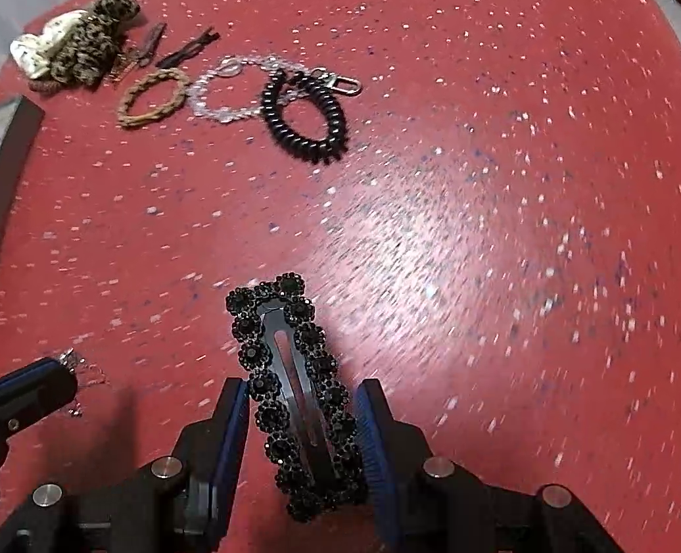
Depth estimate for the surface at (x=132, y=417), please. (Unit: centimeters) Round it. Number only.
19

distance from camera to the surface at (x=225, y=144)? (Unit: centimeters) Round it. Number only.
22

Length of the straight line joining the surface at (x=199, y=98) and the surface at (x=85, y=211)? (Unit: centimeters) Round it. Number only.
11

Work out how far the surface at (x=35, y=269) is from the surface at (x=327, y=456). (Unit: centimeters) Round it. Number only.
25

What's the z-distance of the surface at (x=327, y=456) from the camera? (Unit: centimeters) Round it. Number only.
11

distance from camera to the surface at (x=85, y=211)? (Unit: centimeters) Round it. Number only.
23

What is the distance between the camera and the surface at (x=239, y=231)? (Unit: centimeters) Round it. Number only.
21

